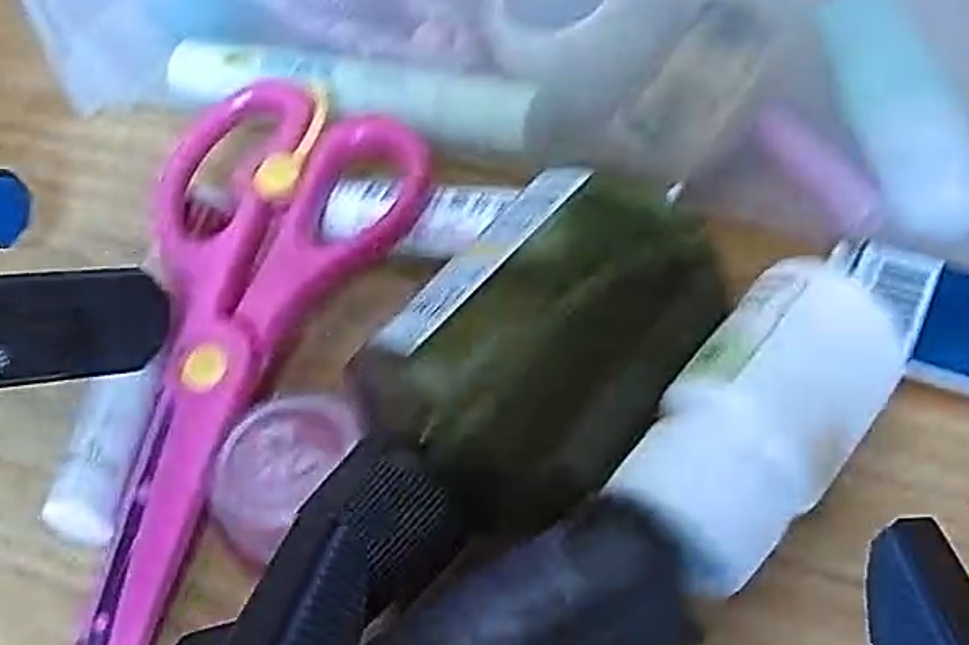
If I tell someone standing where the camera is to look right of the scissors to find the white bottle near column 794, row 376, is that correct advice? Yes.
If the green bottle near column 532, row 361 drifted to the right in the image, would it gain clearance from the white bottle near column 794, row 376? No.
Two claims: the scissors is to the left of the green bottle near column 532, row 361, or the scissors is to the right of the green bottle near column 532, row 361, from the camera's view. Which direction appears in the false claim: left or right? Right.
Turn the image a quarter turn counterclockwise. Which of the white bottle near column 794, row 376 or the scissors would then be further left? The scissors.
